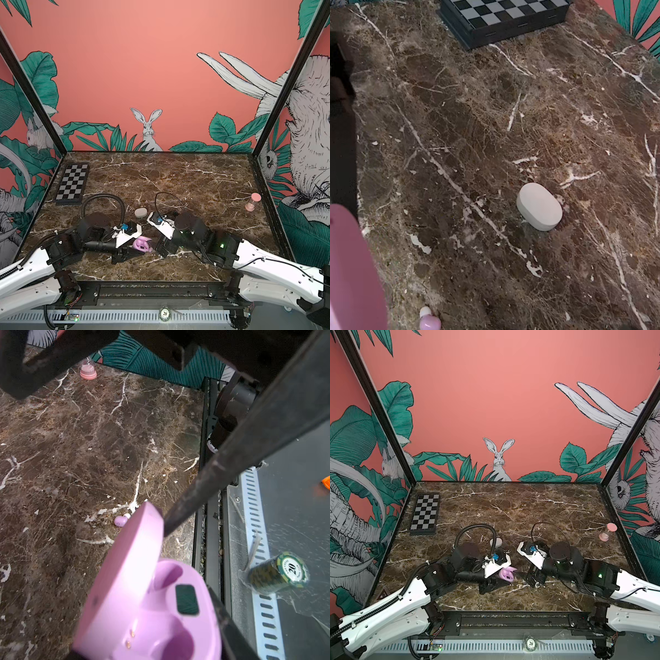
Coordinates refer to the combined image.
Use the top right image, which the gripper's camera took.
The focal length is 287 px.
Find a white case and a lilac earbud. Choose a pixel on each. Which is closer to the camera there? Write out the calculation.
White case: pixel (540, 207), depth: about 35.1 cm
Lilac earbud: pixel (429, 322), depth: about 28.4 cm
Comparison: 28.4 < 35.1
Closer: lilac earbud
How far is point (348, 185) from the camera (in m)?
0.120
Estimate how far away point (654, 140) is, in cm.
46.7
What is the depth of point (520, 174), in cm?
40.2
